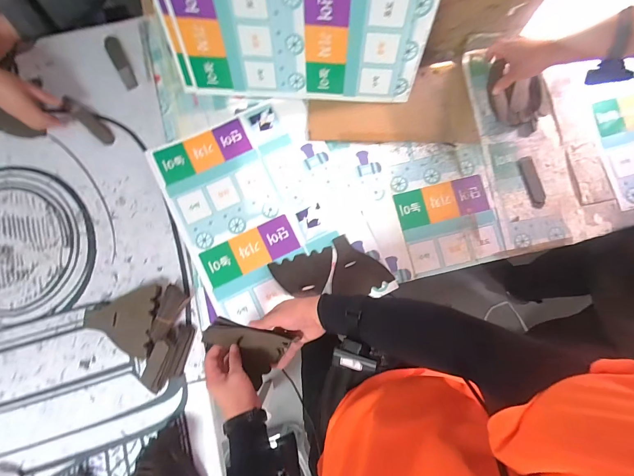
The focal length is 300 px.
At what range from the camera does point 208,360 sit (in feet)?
1.789

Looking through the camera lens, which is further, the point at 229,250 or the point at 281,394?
the point at 281,394

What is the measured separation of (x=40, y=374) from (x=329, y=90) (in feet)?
3.033

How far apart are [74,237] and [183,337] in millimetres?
349

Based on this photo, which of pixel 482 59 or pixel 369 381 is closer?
pixel 369 381

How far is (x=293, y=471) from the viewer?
482 mm

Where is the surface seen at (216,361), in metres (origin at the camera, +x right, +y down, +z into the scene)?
(-0.182, 0.223, 0.548)

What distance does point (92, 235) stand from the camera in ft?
2.280

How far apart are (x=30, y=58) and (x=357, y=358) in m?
1.003

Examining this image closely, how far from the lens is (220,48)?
653 mm

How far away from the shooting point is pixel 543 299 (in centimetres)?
135.8

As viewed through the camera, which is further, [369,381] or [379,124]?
[379,124]

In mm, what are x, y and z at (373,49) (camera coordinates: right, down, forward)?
(118, -392, 633)

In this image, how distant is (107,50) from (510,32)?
37.65 inches

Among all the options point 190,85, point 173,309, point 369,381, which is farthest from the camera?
point 190,85

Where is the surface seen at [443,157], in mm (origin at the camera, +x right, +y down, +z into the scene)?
(306, -194, 734)

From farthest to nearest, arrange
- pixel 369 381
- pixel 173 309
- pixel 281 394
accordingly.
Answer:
pixel 281 394 > pixel 173 309 > pixel 369 381

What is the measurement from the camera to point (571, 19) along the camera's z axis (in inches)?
33.74

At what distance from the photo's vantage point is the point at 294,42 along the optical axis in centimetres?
62.9

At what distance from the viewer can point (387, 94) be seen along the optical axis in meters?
0.717

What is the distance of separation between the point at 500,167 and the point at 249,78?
63.7 centimetres

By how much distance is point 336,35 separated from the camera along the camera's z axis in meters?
0.610

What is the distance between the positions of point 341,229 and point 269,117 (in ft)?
1.051
